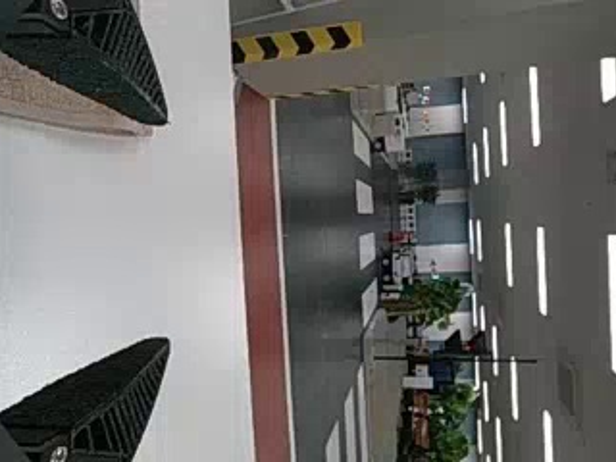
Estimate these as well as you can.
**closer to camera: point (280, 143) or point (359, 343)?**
point (280, 143)

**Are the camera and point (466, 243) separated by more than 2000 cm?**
no

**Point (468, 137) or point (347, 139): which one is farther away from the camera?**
point (468, 137)

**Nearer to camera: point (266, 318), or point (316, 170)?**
point (266, 318)

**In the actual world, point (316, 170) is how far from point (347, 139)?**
about 202 cm

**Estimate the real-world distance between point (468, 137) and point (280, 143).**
about 742 cm

